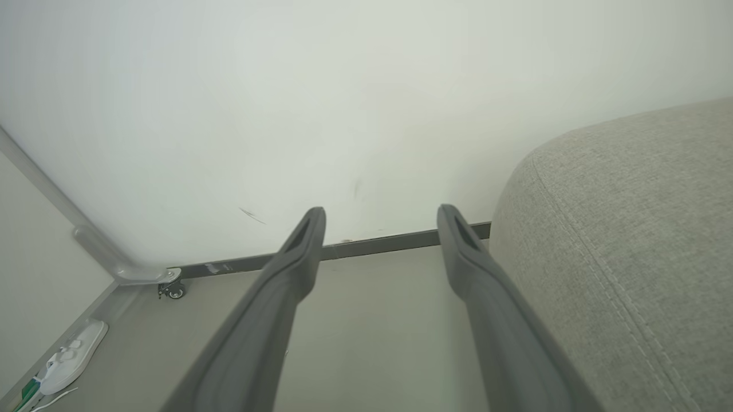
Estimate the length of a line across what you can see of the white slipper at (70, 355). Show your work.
Real size: about 7.4 cm
Edge pixels: (61, 346), (84, 369)
Apparent size = sqrt((84 - 61)^2 + (369 - 346)^2) = 33 px
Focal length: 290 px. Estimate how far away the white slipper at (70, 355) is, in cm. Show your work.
Distance = focal length * real size / apparent size = 290 * 7.4 / 33 = 65.0 cm
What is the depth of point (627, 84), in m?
0.420
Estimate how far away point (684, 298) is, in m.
0.124
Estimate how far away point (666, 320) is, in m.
0.124
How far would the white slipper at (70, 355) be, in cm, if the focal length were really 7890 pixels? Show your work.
Distance = focal length * real size / apparent size = 7890 * 7.4 / 33 = 1769.3 cm
